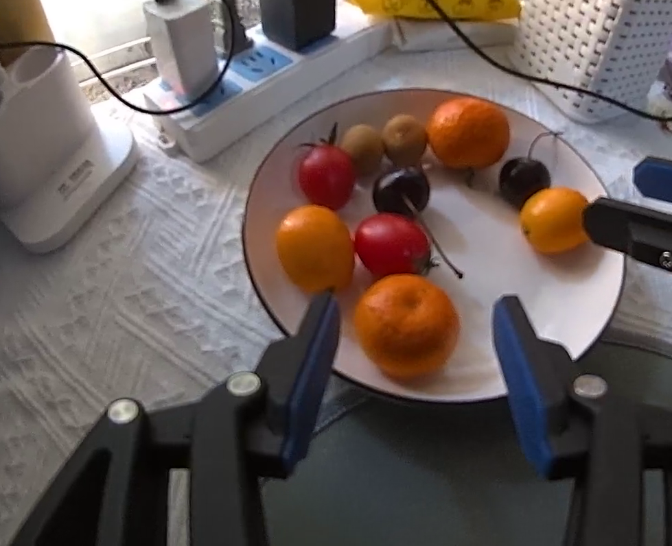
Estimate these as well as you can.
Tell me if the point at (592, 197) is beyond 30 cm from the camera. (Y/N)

N.

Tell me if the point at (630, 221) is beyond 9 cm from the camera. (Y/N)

Y.

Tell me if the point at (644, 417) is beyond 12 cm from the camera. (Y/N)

N.

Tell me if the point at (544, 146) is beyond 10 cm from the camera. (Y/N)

Y.

